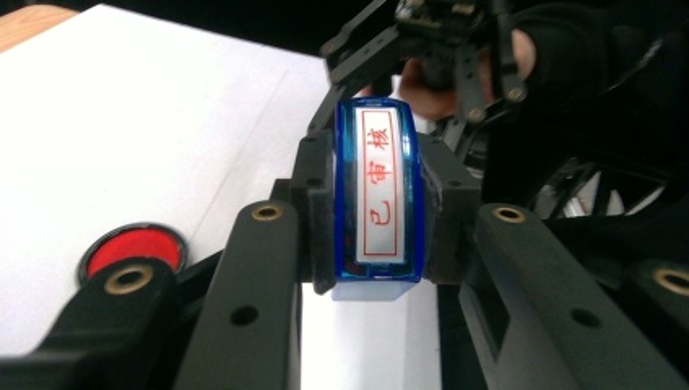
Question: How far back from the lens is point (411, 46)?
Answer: 7.8 inches.

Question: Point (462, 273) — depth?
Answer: 3.5 inches.

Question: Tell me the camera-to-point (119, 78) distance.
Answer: 15.8 inches.

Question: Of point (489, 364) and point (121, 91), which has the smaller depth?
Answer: Point (489, 364).

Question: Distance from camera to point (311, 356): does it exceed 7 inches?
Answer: Yep.

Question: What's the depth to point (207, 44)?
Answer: 19.4 inches.

